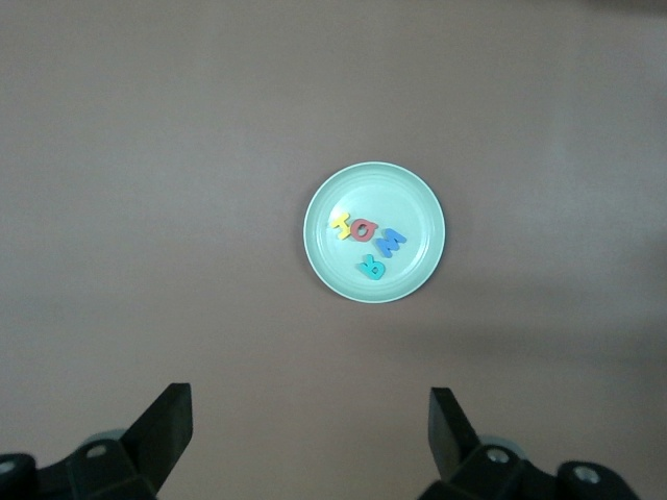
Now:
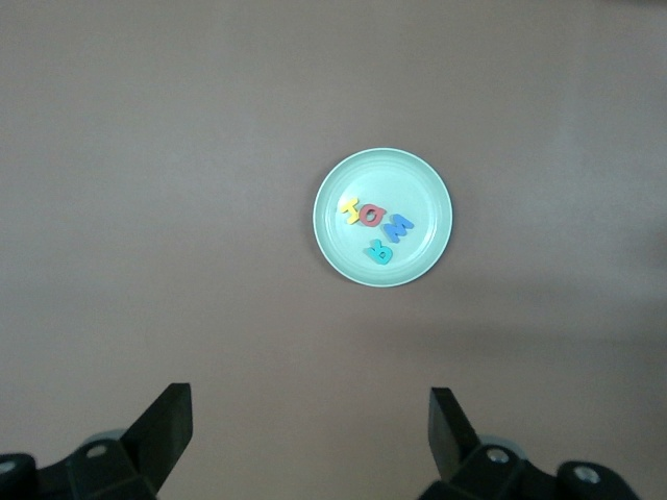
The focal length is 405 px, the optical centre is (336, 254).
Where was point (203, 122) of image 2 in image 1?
[191, 138]
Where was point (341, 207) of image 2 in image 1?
[332, 223]
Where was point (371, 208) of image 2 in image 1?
[362, 223]
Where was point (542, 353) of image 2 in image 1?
[540, 367]
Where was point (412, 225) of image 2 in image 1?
[404, 239]
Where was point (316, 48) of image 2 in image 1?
[304, 62]
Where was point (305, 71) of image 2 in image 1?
[294, 85]
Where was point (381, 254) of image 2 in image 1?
[374, 269]
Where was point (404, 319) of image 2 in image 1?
[399, 335]
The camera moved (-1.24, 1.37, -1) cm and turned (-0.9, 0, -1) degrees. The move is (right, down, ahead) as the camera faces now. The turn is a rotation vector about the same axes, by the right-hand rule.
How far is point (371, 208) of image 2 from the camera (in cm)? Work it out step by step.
Match in image 1: (362, 223)
Lens distortion: small
Corrected for the turn = (362, 223) rotated by (0.9, 0, 1) degrees = (363, 217)
Disparity in y = 217 - 208 = 9 px, too small to triangulate
Depth by eye ≈ 60.1 cm
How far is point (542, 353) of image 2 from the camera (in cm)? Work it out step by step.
Match in image 1: (540, 367)
Lens distortion: small
Corrected for the turn = (540, 367) rotated by (0.9, 0, 1) degrees = (537, 364)
Disparity in y = 364 - 353 = 11 px
Pixels from centre = 364 - 254 = 110 px
Depth = (focal length · move down - pixels from centre · move ahead) / disparity = (405 · 1.37 - 110 · (-1)) / 11 = (554.85 - (-110)) / 11 = 664.85 / 11 = 60.4 cm
